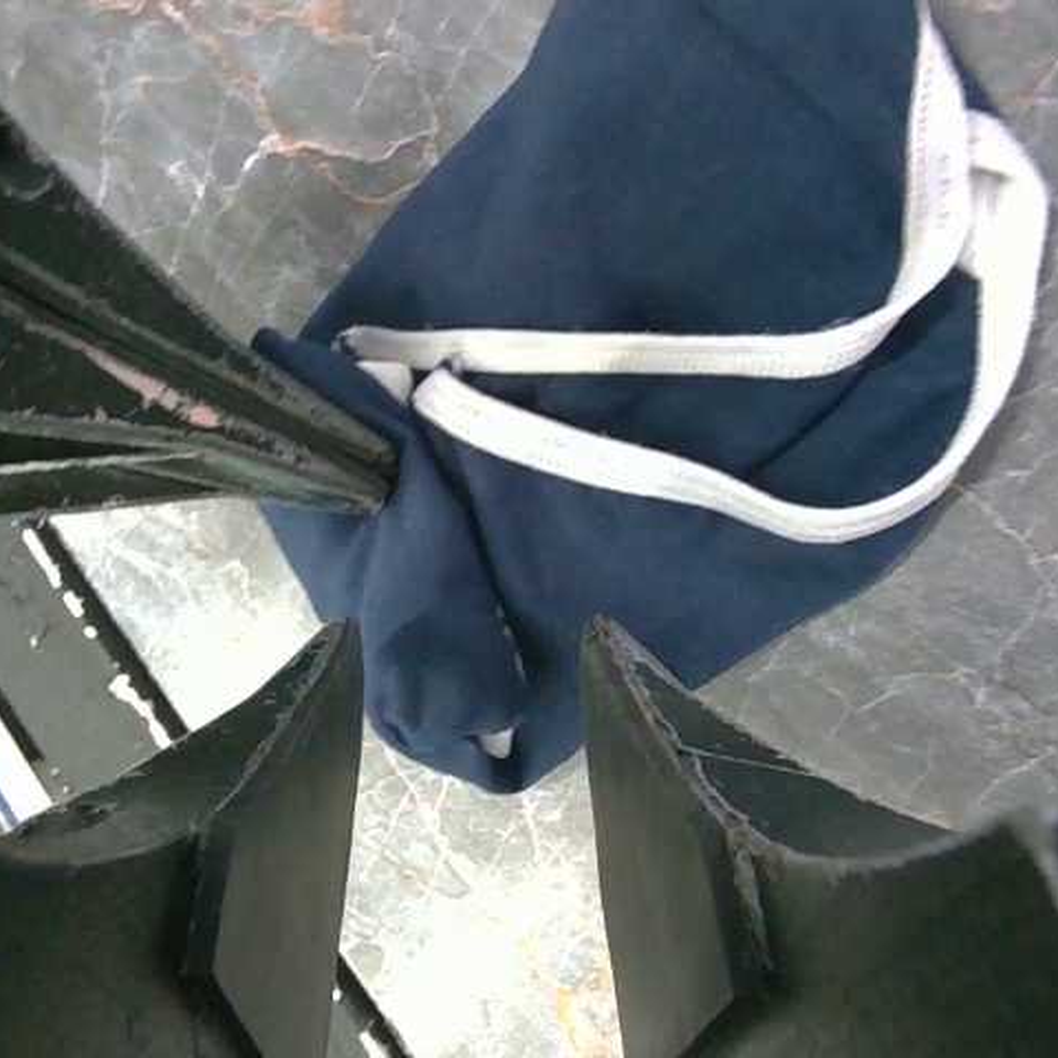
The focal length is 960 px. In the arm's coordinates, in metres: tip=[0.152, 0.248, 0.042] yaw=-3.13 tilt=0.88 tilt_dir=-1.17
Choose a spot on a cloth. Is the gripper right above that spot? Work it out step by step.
Cloth: pixel (660, 331)
Where the gripper would land: (509, 623)
Gap right in the picture ~ 0.022 m
Gap up in the picture ~ 0.050 m
Picture right, in the arm's axes = (cos(yaw), sin(yaw)) = (cos(-3.13), sin(-3.13)) = (-1.000, -0.012)
Picture up, in the arm's axes = (-sin(yaw), cos(yaw)) = (0.012, -1.000)
Move = gap right * picture right + gap up * picture up = 0.022 * (-1.000, -0.012) + 0.050 * (0.012, -1.000) = (-0.021, -0.050) m
Target = tip + move = (0.152, 0.248) + (-0.021, -0.050) = (0.131, 0.198) m
Distance to move = sqrt((-0.021)**2 + (-0.050)**2) = 0.054 m
Lined up (within 0.02 m)? 0.054 >= 0.02, so no
